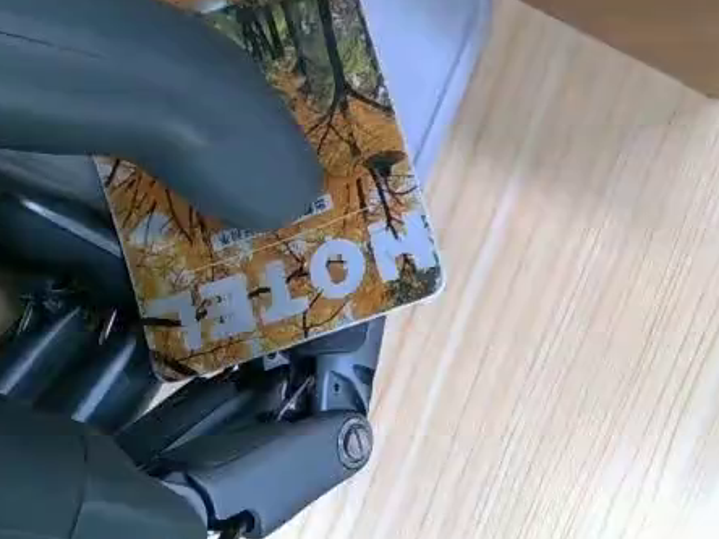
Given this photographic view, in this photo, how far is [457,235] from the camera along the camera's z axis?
193mm

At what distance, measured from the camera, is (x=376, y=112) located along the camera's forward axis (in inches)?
4.86

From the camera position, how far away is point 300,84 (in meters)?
0.12

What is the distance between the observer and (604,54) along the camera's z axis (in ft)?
0.66

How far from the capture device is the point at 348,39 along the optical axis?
0.402 ft

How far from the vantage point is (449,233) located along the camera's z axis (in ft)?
0.63

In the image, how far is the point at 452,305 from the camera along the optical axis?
0.647 feet

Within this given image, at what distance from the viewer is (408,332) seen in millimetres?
192

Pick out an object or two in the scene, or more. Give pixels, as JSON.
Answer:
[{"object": "orange hotel card", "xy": [300, 133]}]

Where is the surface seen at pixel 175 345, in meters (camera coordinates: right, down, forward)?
(-0.033, 0.014, 0.122)
